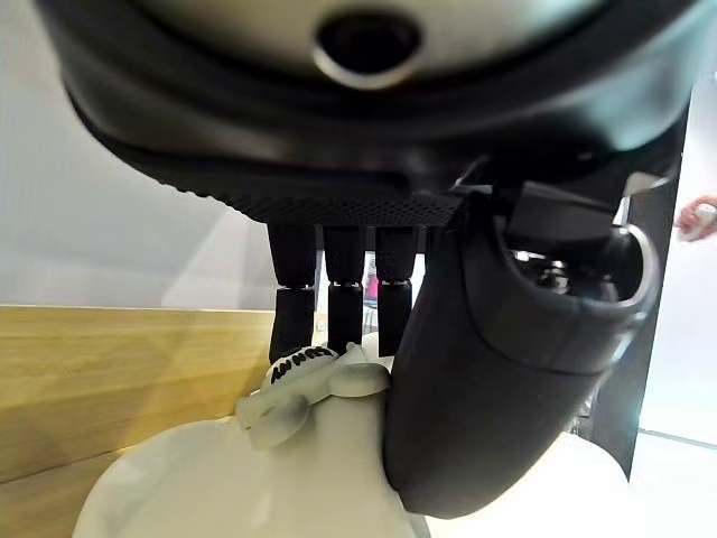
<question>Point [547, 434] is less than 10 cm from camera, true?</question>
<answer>Yes.</answer>
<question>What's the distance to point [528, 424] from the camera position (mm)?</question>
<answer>65</answer>
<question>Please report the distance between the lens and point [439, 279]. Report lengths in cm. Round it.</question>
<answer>6</answer>
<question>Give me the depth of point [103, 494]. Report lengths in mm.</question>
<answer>95</answer>
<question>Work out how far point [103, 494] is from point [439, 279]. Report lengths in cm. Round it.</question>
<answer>11</answer>
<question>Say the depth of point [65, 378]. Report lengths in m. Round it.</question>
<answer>0.16</answer>
